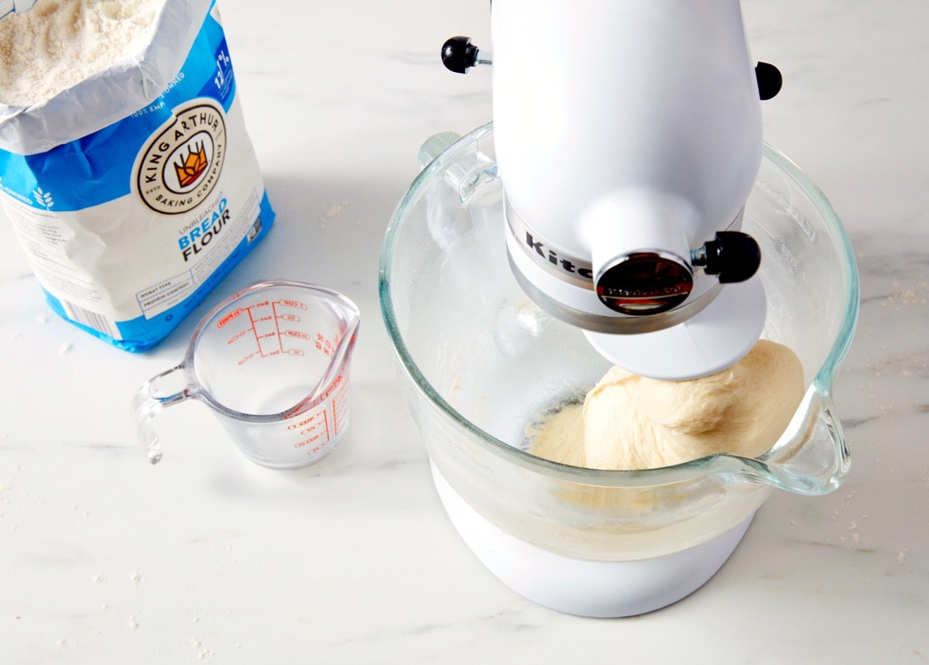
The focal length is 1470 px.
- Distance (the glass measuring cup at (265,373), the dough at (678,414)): 28 centimetres
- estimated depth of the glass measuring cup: 89 centimetres
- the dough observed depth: 73 centimetres
